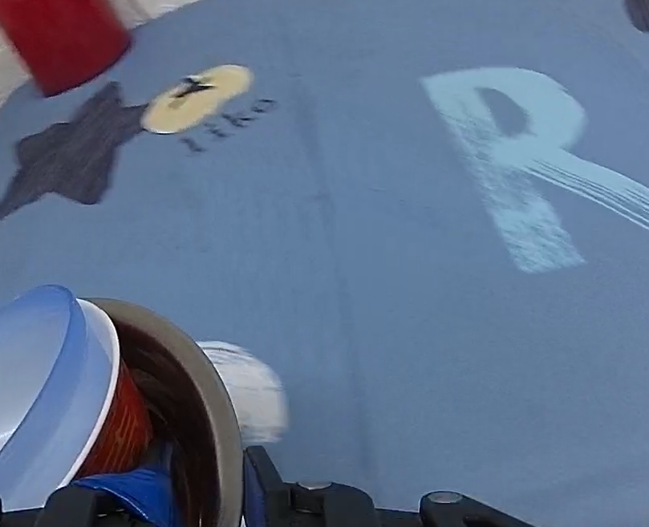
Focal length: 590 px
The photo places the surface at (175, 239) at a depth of 38.8 cm.
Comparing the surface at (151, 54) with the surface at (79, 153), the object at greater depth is the surface at (151, 54).
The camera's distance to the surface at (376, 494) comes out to 23.8 cm.
